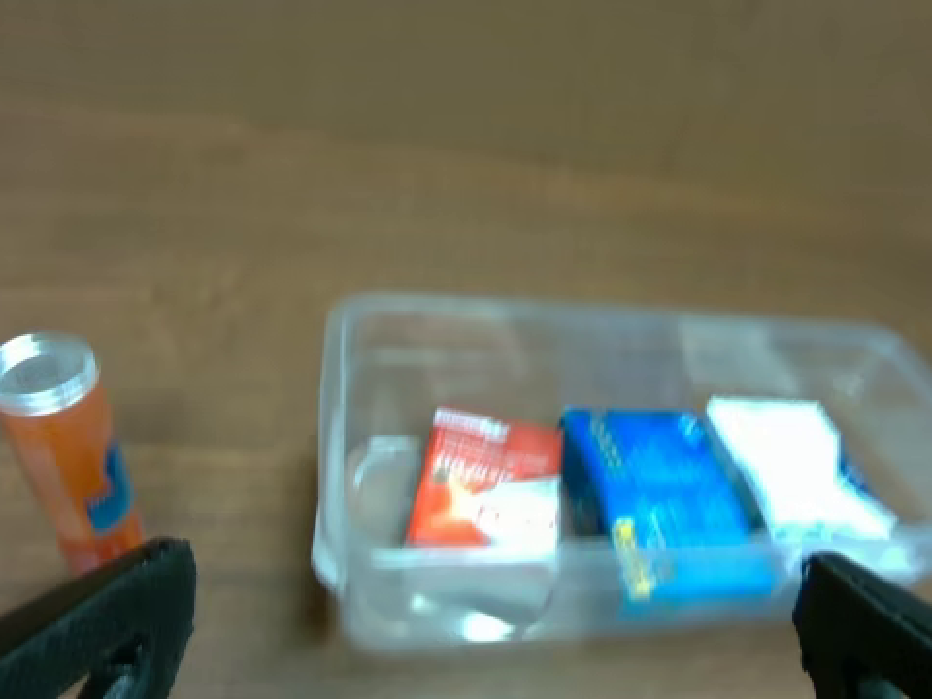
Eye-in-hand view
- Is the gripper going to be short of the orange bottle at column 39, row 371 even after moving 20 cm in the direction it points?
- nope
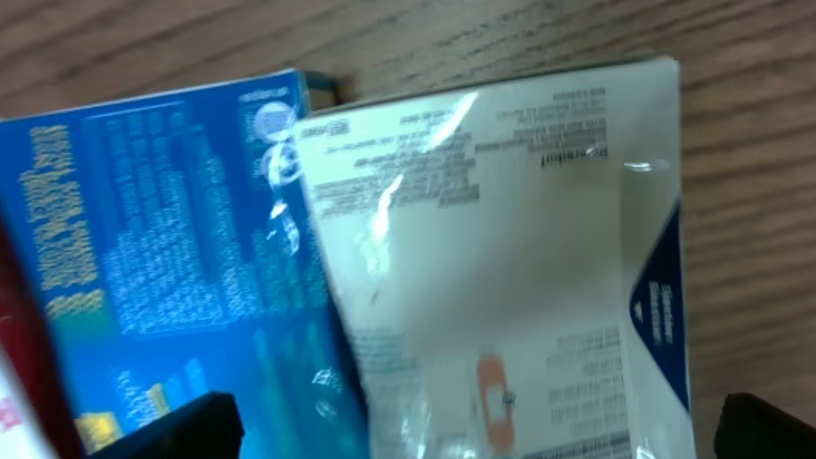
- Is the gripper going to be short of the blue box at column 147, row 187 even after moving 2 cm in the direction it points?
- yep
